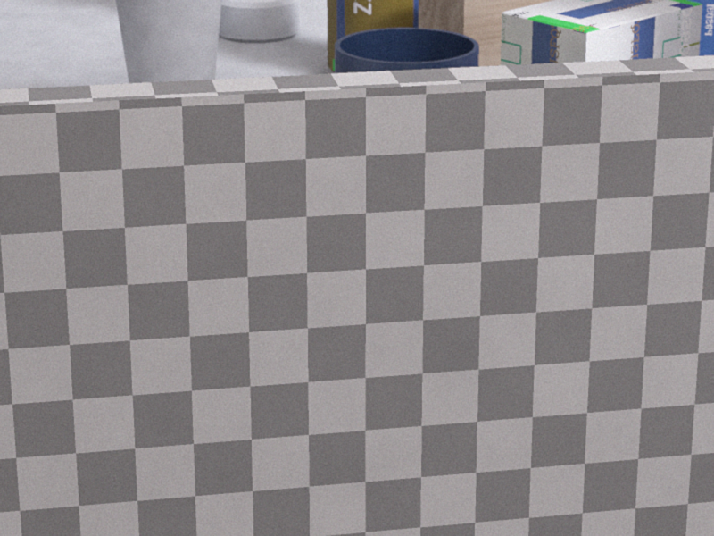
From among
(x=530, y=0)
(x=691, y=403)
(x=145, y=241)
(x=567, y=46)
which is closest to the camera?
(x=145, y=241)

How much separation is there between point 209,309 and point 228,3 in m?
0.988

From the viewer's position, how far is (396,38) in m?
1.259

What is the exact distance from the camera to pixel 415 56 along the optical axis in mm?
1263

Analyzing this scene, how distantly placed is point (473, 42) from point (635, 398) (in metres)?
0.568

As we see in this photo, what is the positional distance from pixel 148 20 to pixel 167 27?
1.4cm

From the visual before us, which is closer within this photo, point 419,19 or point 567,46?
point 567,46

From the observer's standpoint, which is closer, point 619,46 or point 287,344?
point 287,344

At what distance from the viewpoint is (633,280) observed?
67.2 cm

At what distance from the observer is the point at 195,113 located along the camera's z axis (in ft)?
2.041

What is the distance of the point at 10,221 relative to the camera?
0.624 m

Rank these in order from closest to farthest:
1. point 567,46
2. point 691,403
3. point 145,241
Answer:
point 145,241
point 691,403
point 567,46

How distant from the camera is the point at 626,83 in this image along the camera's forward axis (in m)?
0.645

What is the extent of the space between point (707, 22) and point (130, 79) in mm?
425

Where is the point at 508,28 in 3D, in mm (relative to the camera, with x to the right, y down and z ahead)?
(82, -130, 1040)

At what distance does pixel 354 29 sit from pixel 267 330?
84.8cm

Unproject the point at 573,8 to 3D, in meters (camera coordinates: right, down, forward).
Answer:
(0.119, -0.142, 1.048)

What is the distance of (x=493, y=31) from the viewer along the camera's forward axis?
140.5 cm

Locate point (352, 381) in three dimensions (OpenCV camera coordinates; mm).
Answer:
(-1, 39, 666)

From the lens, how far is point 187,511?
67.2cm

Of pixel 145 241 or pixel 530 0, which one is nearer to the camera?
pixel 145 241

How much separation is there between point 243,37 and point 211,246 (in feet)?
3.235

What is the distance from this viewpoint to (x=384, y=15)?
1.467 m
